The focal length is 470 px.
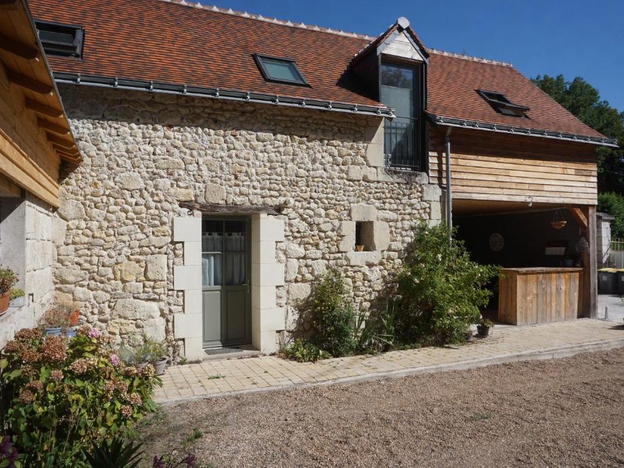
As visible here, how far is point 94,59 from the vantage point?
6.61 metres

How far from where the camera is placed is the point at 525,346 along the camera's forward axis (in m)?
7.54

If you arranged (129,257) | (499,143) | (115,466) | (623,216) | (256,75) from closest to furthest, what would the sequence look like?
(115,466) < (129,257) < (256,75) < (499,143) < (623,216)

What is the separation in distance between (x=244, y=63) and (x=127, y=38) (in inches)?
72.4

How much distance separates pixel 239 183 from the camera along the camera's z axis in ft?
22.6

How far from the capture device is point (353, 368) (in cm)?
635

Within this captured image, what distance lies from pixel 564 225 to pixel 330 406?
7.94 metres

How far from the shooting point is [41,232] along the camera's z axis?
5.26m

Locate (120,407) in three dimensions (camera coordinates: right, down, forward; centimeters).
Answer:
(-151, 137, 375)

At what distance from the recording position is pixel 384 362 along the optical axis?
21.7 ft

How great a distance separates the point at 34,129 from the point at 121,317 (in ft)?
9.40

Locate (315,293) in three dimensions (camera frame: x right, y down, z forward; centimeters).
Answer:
(5, 92, 730)

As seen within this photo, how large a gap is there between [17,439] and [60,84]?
441 centimetres

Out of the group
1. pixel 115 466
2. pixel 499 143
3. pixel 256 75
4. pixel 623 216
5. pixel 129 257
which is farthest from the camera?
pixel 623 216

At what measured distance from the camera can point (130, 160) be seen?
6.38 m

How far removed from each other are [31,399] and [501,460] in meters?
3.53

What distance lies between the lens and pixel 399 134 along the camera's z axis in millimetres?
8449

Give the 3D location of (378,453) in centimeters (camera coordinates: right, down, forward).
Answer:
(54, 179, 385)

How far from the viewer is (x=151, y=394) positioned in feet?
16.0

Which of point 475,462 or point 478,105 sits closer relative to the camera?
point 475,462

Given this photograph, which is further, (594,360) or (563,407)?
(594,360)

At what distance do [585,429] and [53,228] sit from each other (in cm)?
628

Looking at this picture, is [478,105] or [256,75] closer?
[256,75]
